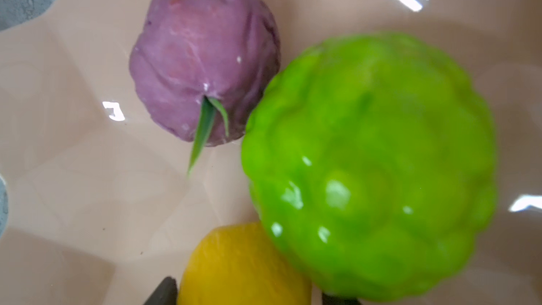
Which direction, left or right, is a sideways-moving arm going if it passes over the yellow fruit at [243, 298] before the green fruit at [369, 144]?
right
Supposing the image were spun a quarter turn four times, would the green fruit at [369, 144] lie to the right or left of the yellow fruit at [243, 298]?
right
